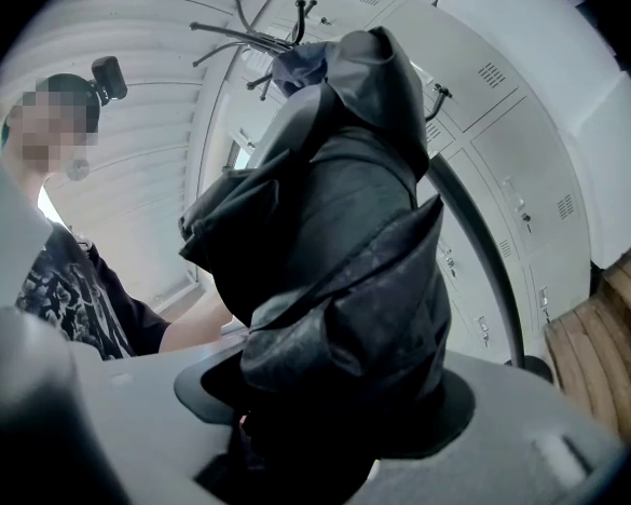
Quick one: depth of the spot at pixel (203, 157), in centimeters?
153.0

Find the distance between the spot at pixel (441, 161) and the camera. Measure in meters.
0.217

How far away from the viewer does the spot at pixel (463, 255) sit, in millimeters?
428

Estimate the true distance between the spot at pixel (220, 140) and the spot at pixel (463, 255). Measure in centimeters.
224.4

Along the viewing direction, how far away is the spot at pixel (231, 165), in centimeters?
184.7

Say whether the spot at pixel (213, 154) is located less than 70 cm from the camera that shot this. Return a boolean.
false

